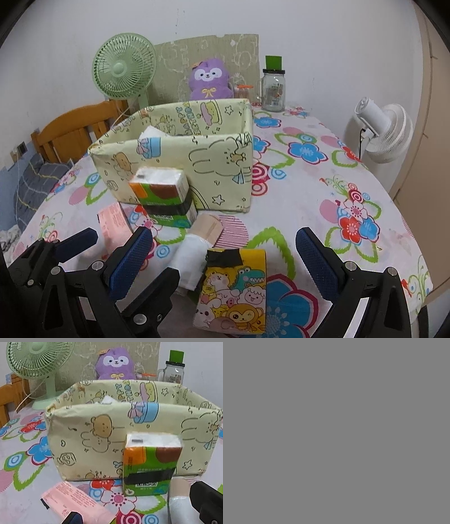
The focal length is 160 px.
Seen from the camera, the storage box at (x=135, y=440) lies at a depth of 5 inches.
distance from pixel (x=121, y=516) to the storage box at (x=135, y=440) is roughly 3 inches
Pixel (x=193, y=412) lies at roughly 6 inches from the camera.
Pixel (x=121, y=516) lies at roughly 6 inches from the camera.
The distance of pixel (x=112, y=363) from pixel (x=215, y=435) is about 18 inches.
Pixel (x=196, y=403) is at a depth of 8 inches.
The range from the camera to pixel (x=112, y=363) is 21 inches.
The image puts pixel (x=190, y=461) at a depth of 7 inches.
